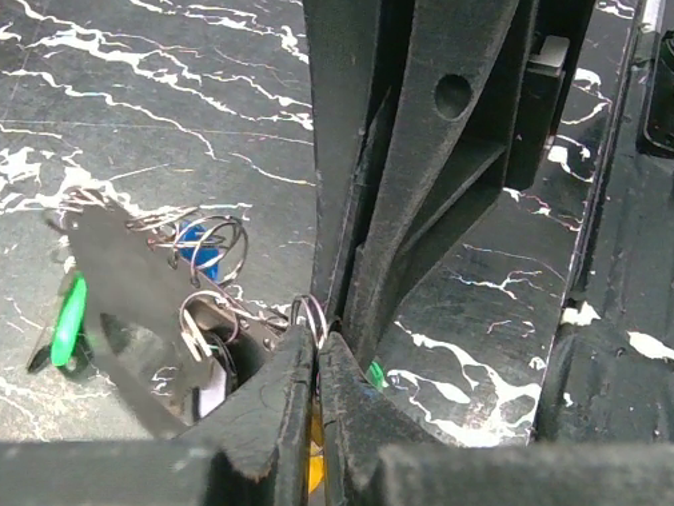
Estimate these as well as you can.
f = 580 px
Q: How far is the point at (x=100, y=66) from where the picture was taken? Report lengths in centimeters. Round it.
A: 34 centimeters
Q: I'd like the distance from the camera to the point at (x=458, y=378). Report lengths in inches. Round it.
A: 10 inches
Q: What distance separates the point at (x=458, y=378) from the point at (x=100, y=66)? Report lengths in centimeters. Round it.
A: 27 centimeters
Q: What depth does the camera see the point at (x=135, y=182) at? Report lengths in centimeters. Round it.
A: 29 centimeters
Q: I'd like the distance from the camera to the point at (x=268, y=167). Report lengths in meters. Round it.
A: 0.30 meters
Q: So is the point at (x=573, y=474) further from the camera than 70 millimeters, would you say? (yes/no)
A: No
